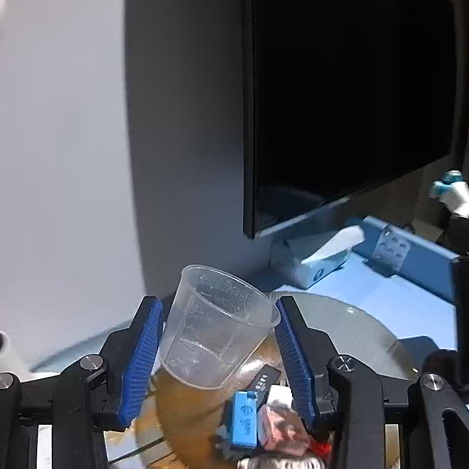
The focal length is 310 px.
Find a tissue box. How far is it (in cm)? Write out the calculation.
Pixel: (304, 260)
Edge pixels: (313, 234), (322, 277)
Apparent size = sqrt((322 - 313)**2 + (277 - 234)**2) = 44 px
Physical size ~ 7.1 cm
Distance = focal length * physical size / apparent size = 310 * 7.1 / 44 = 50.0 cm
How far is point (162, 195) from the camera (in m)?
0.393
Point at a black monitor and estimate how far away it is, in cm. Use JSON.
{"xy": [351, 39], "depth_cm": 35.7}
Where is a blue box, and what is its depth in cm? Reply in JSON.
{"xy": [243, 425], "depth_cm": 23.0}
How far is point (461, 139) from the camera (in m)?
1.259
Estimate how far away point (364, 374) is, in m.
0.070
